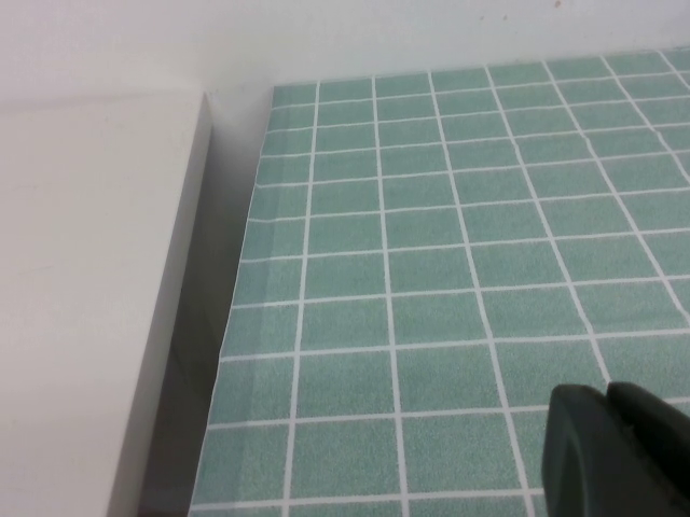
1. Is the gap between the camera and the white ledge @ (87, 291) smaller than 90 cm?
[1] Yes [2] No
[1]
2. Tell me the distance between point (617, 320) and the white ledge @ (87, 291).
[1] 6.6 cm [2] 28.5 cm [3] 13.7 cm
[2]
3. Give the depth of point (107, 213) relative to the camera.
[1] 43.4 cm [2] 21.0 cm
[1]
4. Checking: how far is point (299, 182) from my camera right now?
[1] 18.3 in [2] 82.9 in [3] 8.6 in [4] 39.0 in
[1]
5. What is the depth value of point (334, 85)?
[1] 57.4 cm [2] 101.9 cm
[1]
